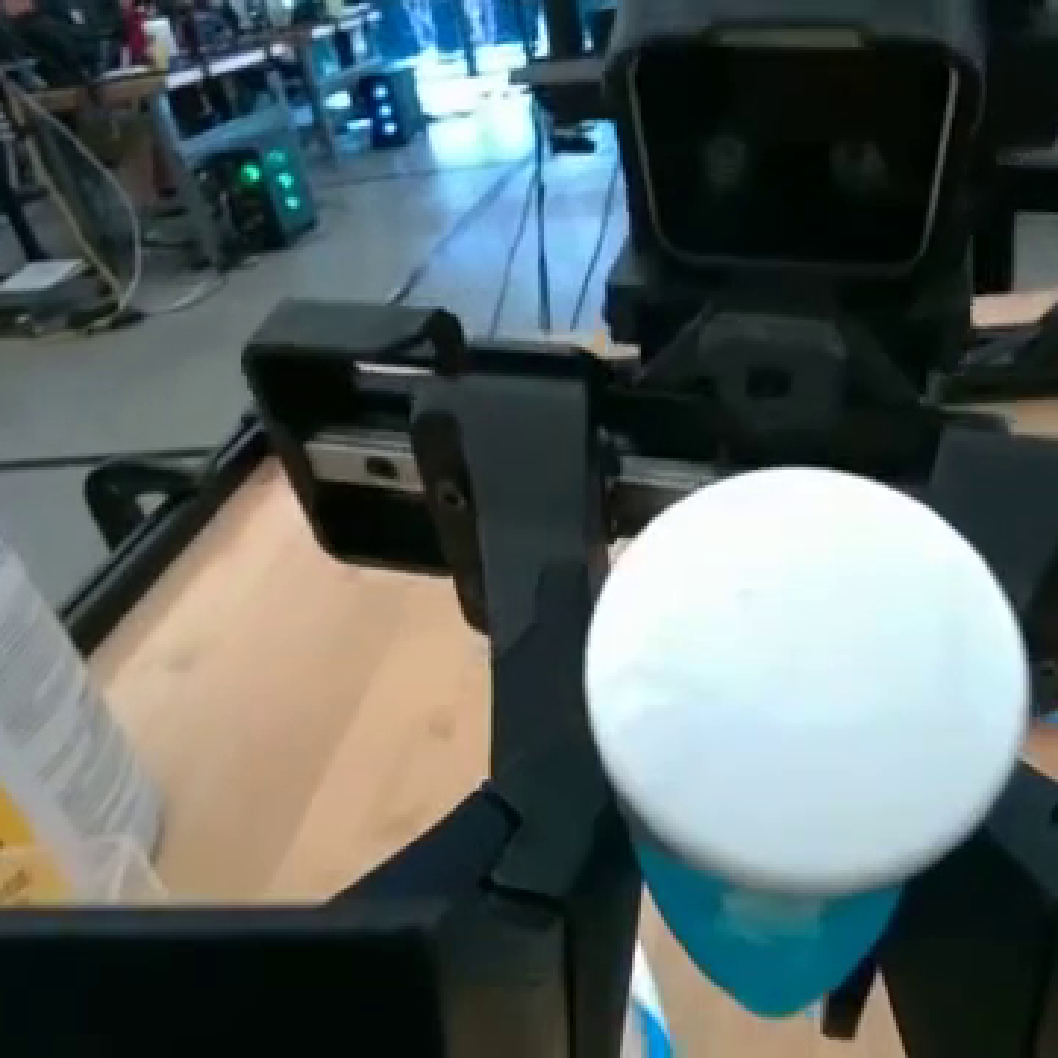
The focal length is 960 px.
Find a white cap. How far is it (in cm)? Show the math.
Location: (806, 648)
Edges: (586, 681), (1027, 681)
Apparent size = 1027 - 586 = 441 px
True size ≈ 2.3 cm
Depth = focal length · true size / apparent size = 960 · 2.3 / 441 = 5.0 cm
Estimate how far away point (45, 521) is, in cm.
246.3
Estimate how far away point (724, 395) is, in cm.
15.7
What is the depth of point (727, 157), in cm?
14.4
